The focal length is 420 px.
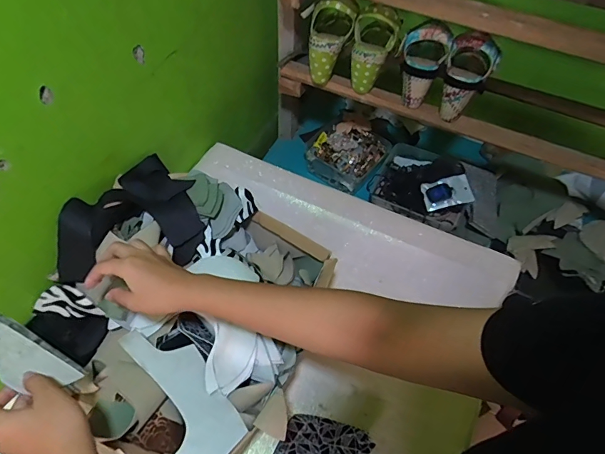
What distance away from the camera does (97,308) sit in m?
0.55

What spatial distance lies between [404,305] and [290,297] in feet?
0.38

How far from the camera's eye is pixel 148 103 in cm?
62.5

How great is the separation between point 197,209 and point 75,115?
0.633ft

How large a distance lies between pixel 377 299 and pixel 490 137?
1.658ft

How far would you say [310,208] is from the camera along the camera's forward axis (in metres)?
0.77

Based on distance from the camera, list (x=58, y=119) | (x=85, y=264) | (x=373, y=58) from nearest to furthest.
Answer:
(x=58, y=119) → (x=85, y=264) → (x=373, y=58)

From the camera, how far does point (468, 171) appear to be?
0.94 metres

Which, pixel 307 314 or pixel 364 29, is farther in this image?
pixel 364 29

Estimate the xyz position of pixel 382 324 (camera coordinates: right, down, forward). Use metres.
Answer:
(0.076, 0.092, 0.393)

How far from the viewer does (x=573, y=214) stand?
947 mm

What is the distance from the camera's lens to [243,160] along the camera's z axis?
81.5cm

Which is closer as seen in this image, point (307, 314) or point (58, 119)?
point (307, 314)

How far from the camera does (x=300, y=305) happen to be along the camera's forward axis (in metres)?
0.43

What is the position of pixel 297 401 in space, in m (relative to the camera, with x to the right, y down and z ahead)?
(-0.006, 0.244, 0.583)

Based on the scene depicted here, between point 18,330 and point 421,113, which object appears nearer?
point 18,330

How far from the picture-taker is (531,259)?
88.1cm

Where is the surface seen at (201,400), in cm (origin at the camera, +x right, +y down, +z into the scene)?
(-11.8, 20.3, 48.8)

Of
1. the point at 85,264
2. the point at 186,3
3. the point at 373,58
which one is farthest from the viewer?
the point at 373,58

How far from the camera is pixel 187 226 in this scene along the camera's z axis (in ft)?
1.95

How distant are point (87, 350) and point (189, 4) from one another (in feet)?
1.73

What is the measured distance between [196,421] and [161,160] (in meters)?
0.43

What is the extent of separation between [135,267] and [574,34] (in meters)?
0.69
